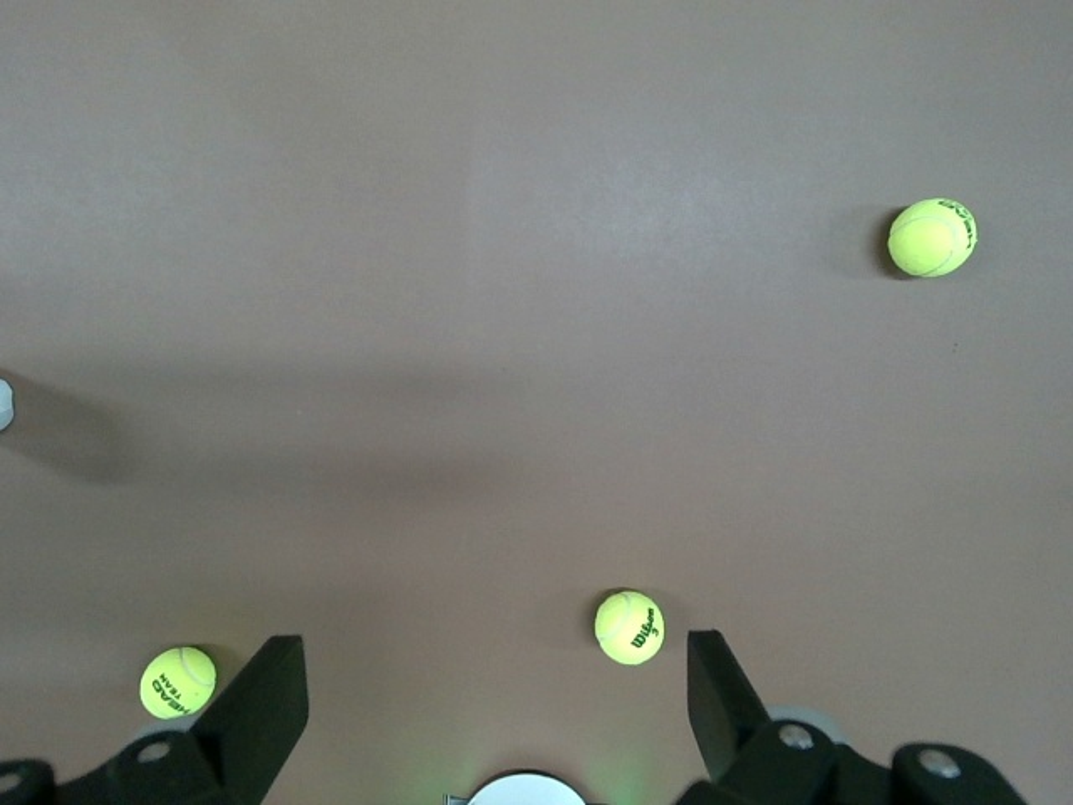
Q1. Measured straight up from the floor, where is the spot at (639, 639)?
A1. Its height is 0.055 m.

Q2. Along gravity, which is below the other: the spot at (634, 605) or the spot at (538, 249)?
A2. The spot at (538, 249) is lower.

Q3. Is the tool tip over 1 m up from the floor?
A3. Nope.

